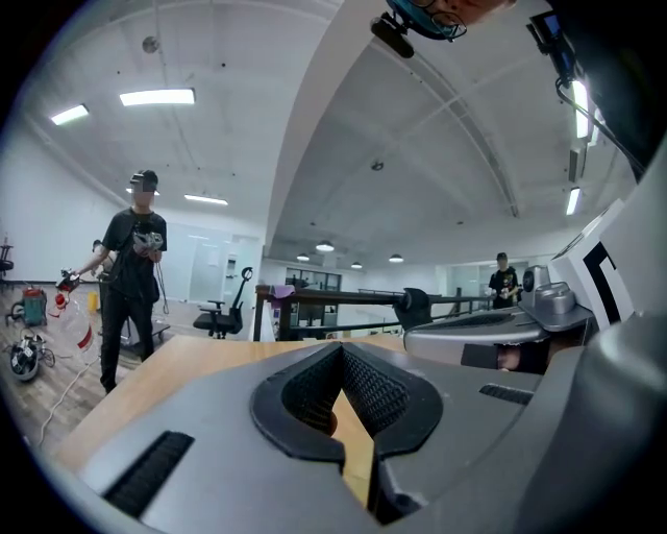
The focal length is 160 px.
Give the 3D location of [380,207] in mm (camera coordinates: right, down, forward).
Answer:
(1127, -1500, 3803)

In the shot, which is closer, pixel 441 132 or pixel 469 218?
pixel 441 132

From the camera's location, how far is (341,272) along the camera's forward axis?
6.31 meters

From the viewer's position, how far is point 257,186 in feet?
12.20

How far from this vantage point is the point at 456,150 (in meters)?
1.90

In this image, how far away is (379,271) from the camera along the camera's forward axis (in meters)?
5.92

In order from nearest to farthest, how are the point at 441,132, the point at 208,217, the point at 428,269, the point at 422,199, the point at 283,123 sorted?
the point at 441,132
the point at 283,123
the point at 422,199
the point at 208,217
the point at 428,269

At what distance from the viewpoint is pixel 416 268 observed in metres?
5.52

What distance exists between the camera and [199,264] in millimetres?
3813

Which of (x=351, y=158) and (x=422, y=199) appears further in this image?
(x=422, y=199)

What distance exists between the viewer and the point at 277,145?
254.9 centimetres

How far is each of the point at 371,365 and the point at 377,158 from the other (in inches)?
123.84

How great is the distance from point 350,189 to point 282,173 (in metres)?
2.11

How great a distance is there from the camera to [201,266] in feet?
12.62

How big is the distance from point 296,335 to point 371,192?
335.9 centimetres

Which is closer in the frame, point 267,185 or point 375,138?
point 375,138

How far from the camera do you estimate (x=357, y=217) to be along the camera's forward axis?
4.37m

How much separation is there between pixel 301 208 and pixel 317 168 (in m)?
1.47

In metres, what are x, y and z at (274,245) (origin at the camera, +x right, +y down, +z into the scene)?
(-2.436, -0.788, 5.906)

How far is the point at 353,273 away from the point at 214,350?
19.115 feet

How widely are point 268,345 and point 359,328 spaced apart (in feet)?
2.15

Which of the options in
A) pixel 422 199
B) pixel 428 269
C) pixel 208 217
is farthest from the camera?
pixel 428 269

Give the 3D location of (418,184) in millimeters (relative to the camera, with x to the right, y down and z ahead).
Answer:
(1706, -1708, 2862)
